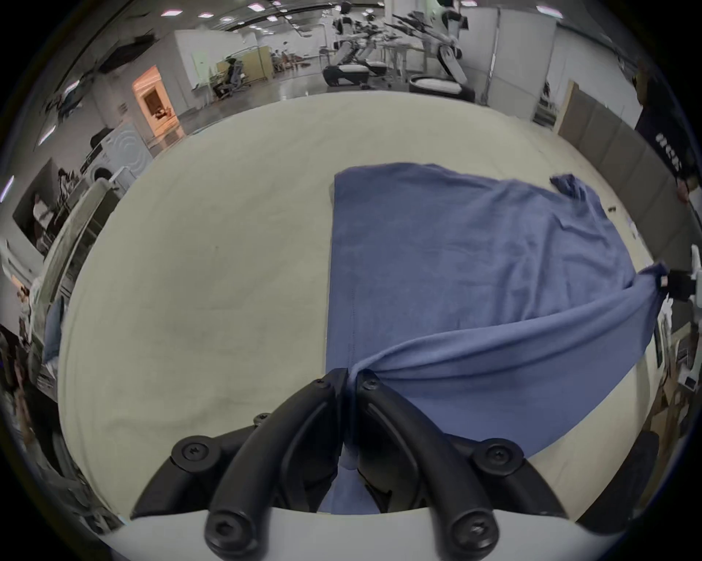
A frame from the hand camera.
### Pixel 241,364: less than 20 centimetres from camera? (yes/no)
Yes

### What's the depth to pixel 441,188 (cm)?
20.9

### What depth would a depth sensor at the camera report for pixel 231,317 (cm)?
17.6

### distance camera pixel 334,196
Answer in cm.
24.3

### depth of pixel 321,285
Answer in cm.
18.7

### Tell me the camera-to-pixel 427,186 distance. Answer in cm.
21.2

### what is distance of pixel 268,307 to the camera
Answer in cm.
17.9

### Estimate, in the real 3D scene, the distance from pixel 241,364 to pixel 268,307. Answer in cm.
5.7

